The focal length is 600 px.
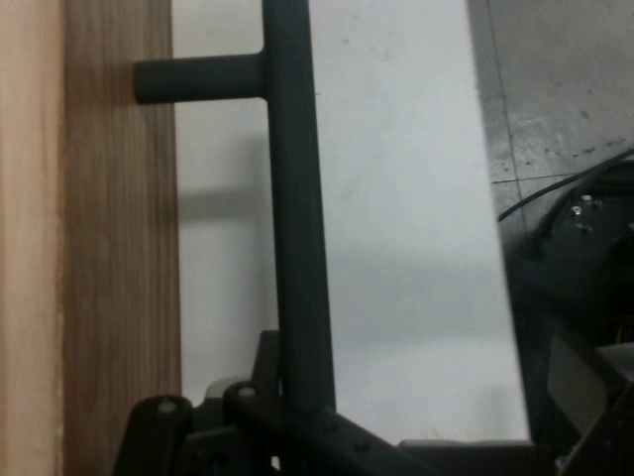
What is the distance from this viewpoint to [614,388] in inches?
5.32

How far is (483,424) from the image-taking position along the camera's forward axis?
0.24 meters

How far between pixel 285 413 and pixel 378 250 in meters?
0.14

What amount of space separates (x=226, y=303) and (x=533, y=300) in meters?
0.55

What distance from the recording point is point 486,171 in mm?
256

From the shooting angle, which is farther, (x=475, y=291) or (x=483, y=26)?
(x=483, y=26)

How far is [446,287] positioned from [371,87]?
0.09 metres

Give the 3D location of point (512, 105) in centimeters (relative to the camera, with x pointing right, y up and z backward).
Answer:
(26.7, 18.1, -82.8)

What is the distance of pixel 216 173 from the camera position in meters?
0.26

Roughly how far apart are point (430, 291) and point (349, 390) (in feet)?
0.17

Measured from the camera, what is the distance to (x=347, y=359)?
0.800 feet

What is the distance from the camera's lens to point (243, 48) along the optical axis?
26.8 centimetres

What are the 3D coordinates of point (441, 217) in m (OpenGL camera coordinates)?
(0.052, 0.008, -0.253)

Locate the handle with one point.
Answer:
(297, 248)

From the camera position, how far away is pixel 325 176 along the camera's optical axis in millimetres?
258

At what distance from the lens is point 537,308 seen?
2.326ft

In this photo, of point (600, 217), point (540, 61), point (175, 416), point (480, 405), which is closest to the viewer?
point (175, 416)

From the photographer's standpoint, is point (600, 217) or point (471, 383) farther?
point (600, 217)
